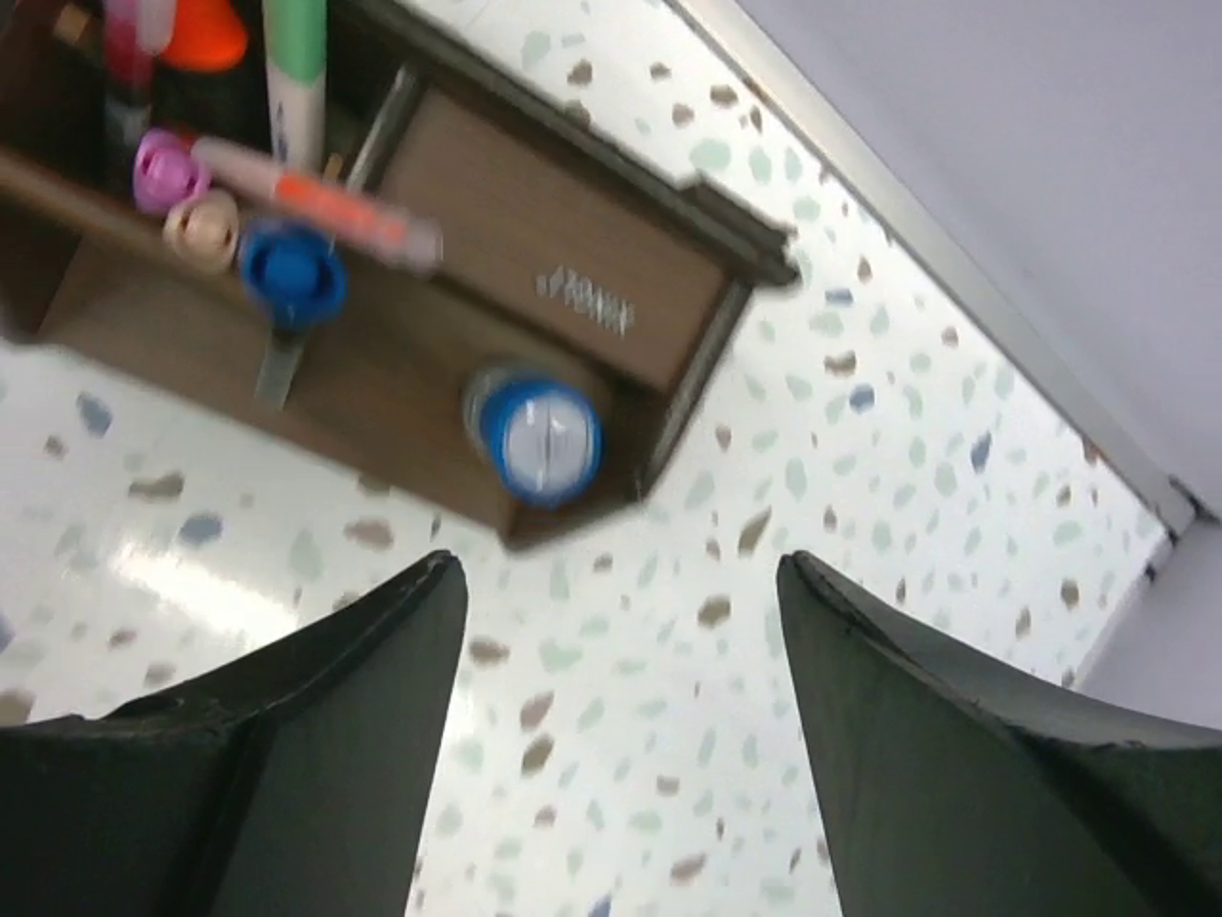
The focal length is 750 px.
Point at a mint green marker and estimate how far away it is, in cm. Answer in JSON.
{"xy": [291, 113], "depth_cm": 17.9}
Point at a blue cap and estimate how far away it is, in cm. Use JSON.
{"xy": [291, 266], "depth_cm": 12.9}
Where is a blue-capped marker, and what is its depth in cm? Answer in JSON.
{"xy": [537, 428], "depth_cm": 18.4}
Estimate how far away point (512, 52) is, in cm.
31.0
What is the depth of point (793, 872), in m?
0.432
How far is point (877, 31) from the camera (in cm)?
31.9
